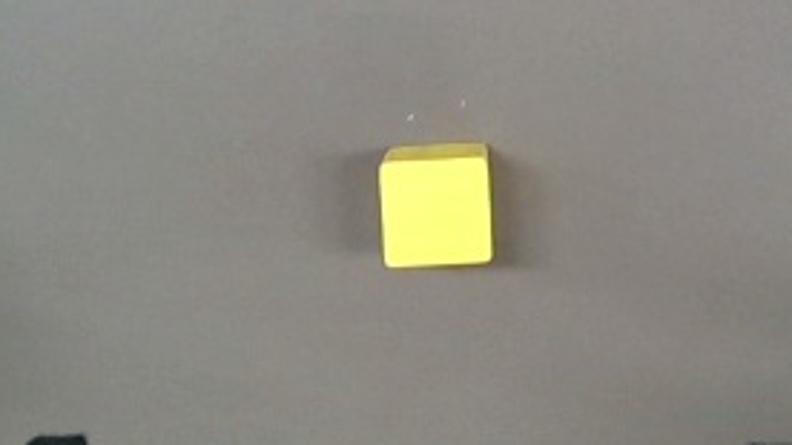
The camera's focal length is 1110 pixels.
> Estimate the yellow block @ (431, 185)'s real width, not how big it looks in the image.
Around 1.9in, I'd say.
